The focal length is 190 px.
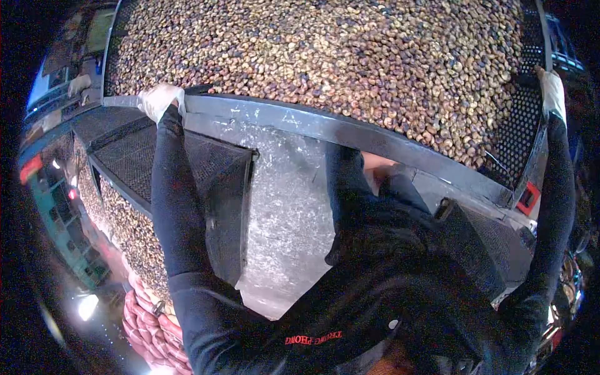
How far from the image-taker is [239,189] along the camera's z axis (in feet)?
4.050

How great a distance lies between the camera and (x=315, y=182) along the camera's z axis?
1436 mm

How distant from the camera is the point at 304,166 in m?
1.381

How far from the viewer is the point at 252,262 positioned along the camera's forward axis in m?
2.024

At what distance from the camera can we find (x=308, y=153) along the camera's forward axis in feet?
4.315

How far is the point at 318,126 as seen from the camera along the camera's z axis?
299 millimetres

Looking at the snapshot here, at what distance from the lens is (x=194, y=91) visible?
0.572 metres

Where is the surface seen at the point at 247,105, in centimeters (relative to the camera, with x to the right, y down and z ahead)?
(-11.5, -13.6, 30.7)

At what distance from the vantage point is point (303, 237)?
171.8 centimetres

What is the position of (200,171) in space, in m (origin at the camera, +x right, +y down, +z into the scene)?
(-0.595, -0.059, 0.894)

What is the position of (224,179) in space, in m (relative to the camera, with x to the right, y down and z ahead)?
(-0.508, -0.019, 1.028)

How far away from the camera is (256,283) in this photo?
7.553ft
